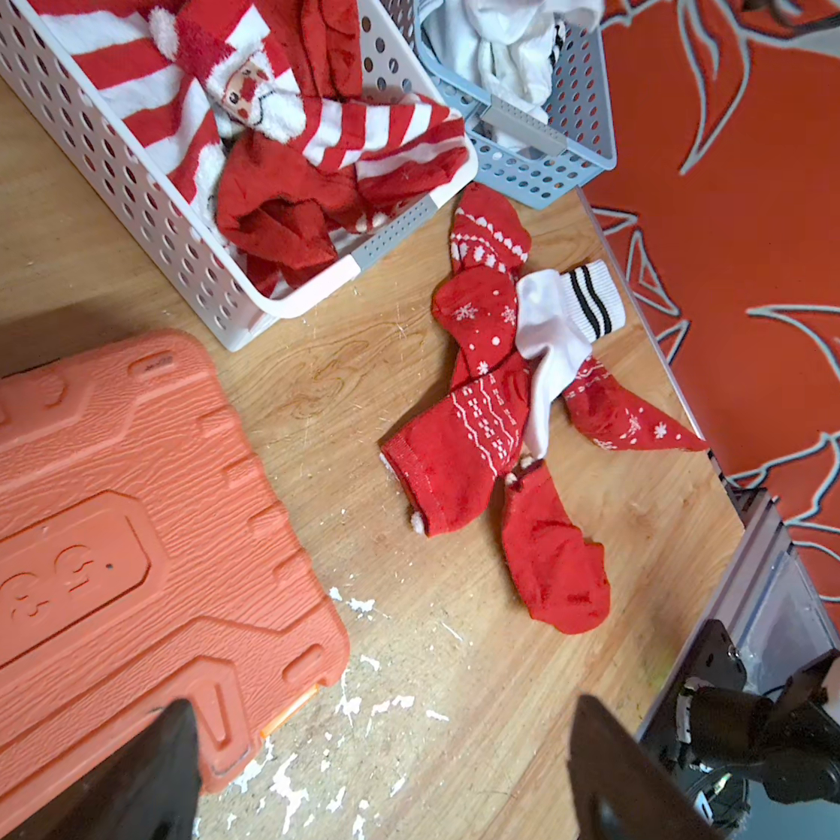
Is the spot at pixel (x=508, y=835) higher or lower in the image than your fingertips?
Lower
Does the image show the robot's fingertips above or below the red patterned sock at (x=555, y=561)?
Below
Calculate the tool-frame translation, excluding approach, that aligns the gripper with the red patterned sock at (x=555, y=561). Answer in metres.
Right 0.140 metres and down 0.178 metres
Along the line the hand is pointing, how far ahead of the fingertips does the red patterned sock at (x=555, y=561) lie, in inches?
Approx. 10.1 inches
